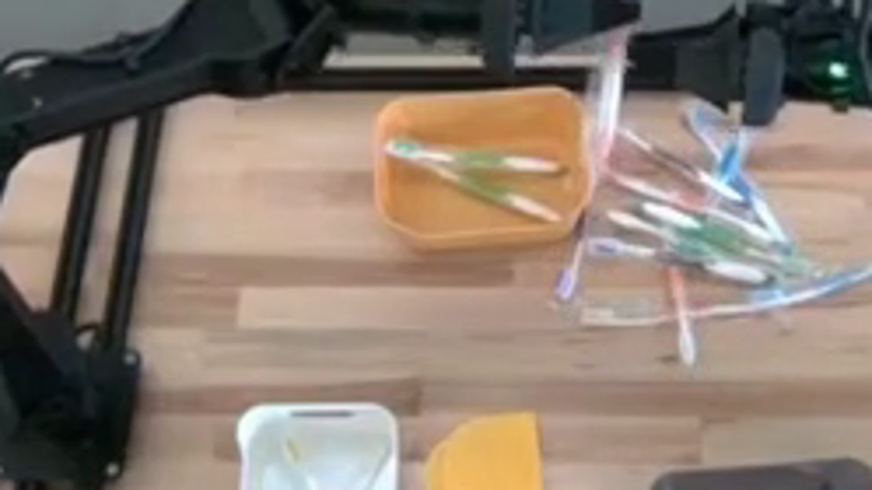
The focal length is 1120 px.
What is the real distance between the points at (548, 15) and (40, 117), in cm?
32.4
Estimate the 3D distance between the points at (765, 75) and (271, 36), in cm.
31.1
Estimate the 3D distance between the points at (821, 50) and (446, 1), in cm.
24.5
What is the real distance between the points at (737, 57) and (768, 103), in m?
0.049
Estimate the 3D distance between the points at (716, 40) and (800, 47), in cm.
5.6
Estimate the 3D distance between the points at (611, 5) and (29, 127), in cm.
37.3
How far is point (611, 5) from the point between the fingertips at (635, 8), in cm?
2.0
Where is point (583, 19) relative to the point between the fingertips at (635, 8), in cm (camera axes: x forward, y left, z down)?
-1.0, 3.6, 0.9
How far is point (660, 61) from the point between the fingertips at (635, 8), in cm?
4.6
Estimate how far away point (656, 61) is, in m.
0.735
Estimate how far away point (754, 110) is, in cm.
66.9
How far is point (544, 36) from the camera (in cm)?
74.1
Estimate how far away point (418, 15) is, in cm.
73.9
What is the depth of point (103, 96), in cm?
68.6
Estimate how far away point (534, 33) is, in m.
0.727
